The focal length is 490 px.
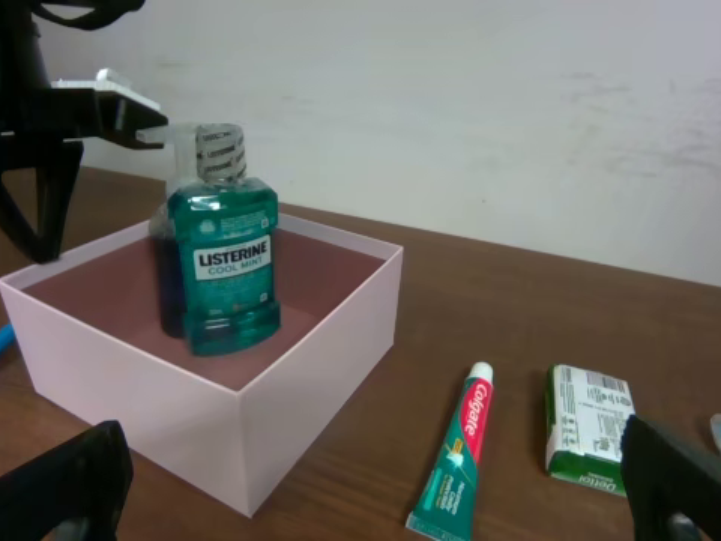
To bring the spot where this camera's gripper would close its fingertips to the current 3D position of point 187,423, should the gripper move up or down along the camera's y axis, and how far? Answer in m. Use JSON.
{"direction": "down", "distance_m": 0.043}

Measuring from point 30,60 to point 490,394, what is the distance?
353mm

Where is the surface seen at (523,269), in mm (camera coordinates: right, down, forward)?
(187, -1, 558)

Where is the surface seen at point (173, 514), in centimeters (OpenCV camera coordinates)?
(-10.3, 13.5, 26.8)

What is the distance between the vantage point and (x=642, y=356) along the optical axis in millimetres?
423

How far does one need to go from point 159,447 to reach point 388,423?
0.481 ft

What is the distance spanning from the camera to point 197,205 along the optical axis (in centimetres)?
33.1

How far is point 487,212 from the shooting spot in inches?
23.88

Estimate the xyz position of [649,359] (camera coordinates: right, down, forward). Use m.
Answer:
(0.251, 0.078, 0.419)

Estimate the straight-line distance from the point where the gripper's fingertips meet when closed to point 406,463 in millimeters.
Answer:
233

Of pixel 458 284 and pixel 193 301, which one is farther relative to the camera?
pixel 458 284

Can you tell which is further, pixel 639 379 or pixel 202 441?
pixel 639 379

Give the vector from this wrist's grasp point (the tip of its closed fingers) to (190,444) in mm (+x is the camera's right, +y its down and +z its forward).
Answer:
(-90, 57, 161)

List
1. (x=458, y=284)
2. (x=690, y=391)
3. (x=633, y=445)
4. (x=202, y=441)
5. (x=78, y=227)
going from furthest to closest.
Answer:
(x=78, y=227), (x=458, y=284), (x=690, y=391), (x=202, y=441), (x=633, y=445)

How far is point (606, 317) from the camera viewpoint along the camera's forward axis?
475mm

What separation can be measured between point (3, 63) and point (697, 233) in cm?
63.3

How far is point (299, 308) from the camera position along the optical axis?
1.439ft

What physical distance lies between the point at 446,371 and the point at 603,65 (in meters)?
0.361

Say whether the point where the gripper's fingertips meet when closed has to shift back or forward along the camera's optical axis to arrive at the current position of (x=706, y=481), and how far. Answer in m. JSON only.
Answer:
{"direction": "back", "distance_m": 0.024}

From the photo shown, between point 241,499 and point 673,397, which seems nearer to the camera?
point 241,499

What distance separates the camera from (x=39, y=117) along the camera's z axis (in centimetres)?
27.6

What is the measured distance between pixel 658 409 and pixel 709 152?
0.973ft

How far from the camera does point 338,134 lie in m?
0.629

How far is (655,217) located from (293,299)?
1.360 feet

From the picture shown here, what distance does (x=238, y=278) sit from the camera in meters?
0.360

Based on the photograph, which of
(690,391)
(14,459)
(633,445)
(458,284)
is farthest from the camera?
(458,284)

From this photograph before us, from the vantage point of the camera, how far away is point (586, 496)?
29.3 cm
